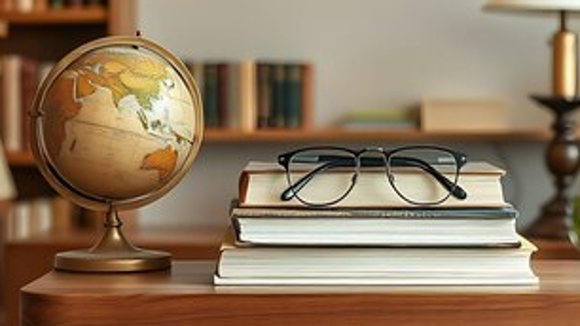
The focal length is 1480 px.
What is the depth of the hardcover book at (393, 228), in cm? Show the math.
Opposite edges: (232, 227), (517, 227)
Physical span ≈ 29.2 cm
Span in pixels = 517 − 232 = 285 px
Distance = focal length × physical span ÷ span in pixels = 1480 × 29.2 ÷ 285 = 151.6 cm
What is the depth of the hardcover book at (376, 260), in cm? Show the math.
Opposite edges: (215, 266), (531, 262)
Physical span ≈ 32.3 cm
Span in pixels = √((531 − 215)² + (266 − 262)²) = 316 px
Distance = focal length × physical span ÷ span in pixels = 1480 × 32.3 ÷ 316 = 151.3 cm
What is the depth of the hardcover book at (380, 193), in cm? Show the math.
Opposite edges: (238, 187), (502, 185)
Physical span ≈ 27.7 cm
Span in pixels = √((502 − 238)² + (187 − 185)²) = 264 px
Distance = focal length × physical span ÷ span in pixels = 1480 × 27.7 ÷ 264 = 155.3 cm
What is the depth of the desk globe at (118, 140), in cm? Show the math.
Opposite edges: (119, 35), (119, 274)
Physical span ≈ 26.5 cm
Span in pixels = 274 − 35 = 239 px
Distance = focal length × physical span ÷ span in pixels = 1480 × 26.5 ÷ 239 = 164.1 cm
